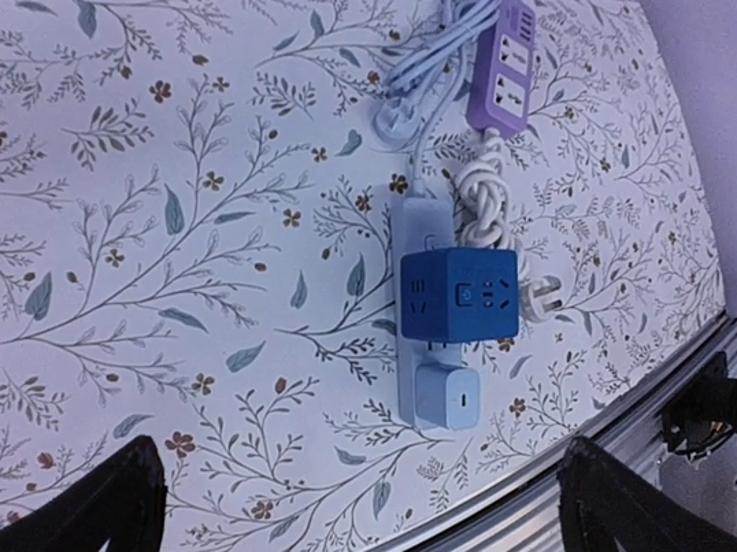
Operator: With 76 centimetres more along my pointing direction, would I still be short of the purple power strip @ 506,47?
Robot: no
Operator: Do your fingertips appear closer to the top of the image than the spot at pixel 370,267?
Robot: no
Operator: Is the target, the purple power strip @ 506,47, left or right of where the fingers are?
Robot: right
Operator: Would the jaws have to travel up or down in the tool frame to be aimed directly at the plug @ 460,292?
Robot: down
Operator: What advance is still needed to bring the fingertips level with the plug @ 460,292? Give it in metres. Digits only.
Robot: 0.173
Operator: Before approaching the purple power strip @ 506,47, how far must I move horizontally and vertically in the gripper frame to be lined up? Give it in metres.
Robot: right by 0.138, up by 0.075
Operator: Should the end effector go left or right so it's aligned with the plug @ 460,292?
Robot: right
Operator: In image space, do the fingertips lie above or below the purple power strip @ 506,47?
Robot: below
